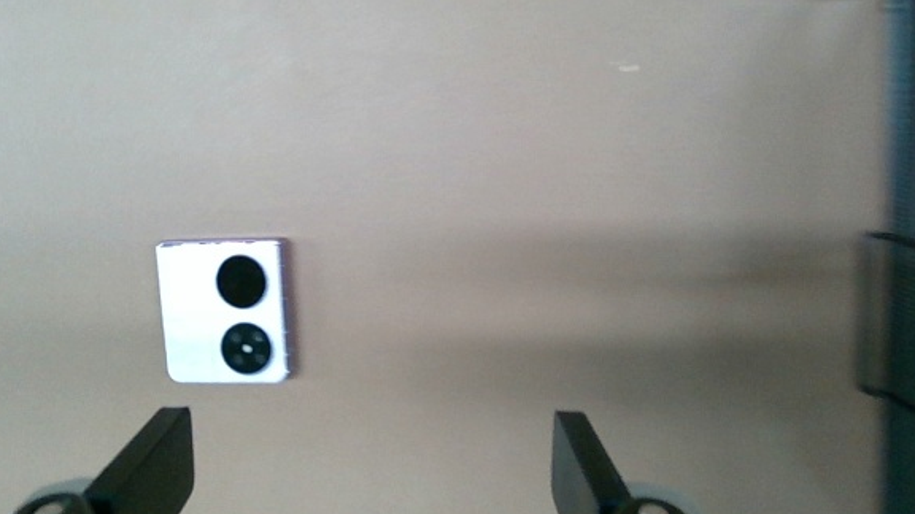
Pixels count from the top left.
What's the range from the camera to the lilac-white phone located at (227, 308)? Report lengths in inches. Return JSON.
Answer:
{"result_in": 14.4}
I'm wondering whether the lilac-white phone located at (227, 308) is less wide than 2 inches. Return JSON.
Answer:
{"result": false}
